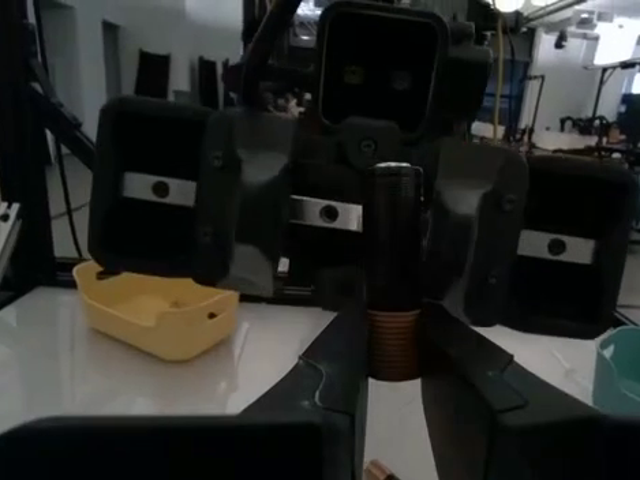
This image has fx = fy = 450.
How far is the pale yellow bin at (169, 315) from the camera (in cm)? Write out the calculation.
True size ≈ 14.1 cm
Edges: (83, 303), (232, 330)
Size in pixels = sqrt((232 - 83)^2 + (330 - 303)^2) = 151 px
Depth = focal length * true size / size in pixels = 450 * 14.1 / 151 = 42.0 cm
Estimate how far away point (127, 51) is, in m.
5.36
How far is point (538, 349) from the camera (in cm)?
49.9
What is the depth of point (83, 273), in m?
0.44
